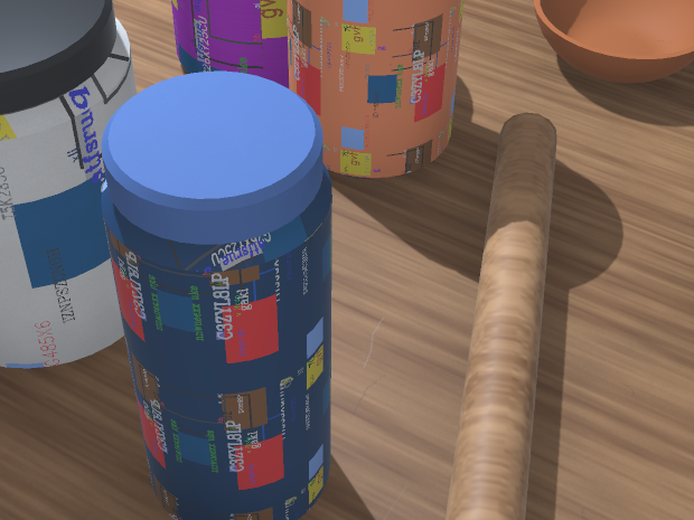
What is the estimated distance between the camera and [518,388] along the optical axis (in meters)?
0.39

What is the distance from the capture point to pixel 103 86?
359 millimetres

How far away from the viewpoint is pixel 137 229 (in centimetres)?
28.4

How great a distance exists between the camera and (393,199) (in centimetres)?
49.0

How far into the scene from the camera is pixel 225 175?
0.900 ft

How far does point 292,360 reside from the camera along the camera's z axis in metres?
0.31

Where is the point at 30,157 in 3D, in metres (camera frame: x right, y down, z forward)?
(-0.097, -0.032, 0.349)

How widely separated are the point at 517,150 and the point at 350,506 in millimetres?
175

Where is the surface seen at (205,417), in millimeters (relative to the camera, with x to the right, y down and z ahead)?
(-40, 44, 320)

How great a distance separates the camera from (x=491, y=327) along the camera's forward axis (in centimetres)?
40.6

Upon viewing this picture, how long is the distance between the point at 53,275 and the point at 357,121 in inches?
5.84

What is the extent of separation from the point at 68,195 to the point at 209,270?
4.19 inches

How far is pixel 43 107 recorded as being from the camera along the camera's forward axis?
0.35 meters

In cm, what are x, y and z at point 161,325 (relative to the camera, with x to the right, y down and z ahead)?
(-4.8, 1.7, 29.8)

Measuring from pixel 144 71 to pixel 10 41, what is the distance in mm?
213

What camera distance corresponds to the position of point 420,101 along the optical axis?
1.539 ft
